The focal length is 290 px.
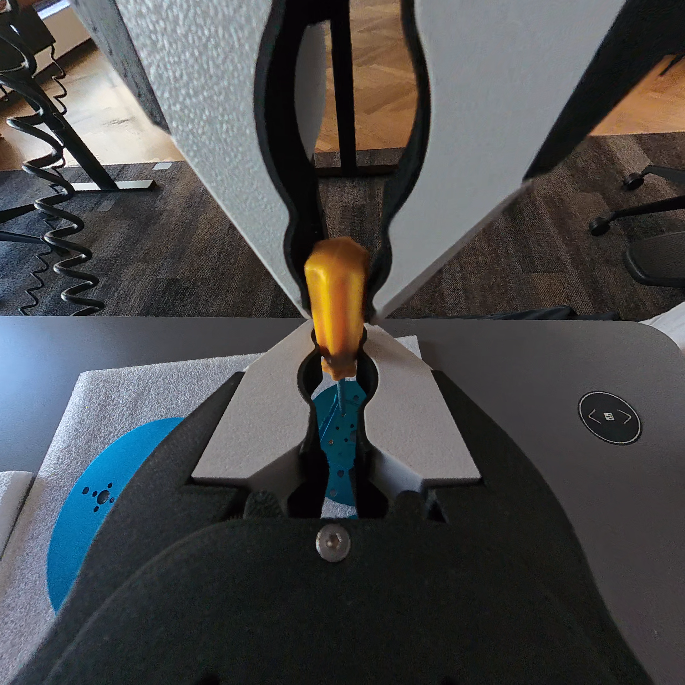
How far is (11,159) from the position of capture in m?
2.028

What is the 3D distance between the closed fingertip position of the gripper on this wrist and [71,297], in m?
0.424

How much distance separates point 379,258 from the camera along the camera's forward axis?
0.257 feet

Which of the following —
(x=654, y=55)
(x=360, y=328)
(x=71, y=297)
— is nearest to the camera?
(x=654, y=55)

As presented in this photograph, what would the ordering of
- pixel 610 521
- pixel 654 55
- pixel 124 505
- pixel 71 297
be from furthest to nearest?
pixel 71 297 → pixel 610 521 → pixel 124 505 → pixel 654 55

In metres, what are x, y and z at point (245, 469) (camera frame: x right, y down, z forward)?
(-0.022, 0.029, 0.066)

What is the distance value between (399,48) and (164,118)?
3458 millimetres

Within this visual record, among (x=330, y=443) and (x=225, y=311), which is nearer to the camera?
(x=330, y=443)

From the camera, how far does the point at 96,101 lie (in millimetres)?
2438

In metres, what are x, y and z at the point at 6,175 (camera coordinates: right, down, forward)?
(-2.243, -1.113, 1.917)

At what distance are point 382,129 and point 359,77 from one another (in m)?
0.831

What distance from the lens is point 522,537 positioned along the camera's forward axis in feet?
0.177

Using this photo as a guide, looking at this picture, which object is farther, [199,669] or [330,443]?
[330,443]

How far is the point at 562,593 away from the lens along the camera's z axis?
0.047 meters

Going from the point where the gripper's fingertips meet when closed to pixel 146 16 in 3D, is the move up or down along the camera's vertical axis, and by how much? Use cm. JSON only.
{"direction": "up", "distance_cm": 3.2}

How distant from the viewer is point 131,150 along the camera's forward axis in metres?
1.946

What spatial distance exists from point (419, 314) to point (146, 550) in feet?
3.572

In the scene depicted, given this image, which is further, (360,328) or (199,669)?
(360,328)

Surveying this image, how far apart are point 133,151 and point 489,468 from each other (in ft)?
8.825

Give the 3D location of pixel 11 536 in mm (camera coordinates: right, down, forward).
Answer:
(-212, 124, 184)

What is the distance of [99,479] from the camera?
0.638 feet

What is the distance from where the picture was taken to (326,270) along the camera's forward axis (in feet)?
0.234

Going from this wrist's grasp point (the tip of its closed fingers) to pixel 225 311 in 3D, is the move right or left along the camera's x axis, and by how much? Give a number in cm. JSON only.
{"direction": "left", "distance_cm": 47.7}

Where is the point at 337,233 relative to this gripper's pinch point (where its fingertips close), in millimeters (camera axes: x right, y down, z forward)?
(-24, -495, 1194)

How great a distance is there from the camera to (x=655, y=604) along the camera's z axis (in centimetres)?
14.1

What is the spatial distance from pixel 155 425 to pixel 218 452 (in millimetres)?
180

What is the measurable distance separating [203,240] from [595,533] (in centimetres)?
160.5
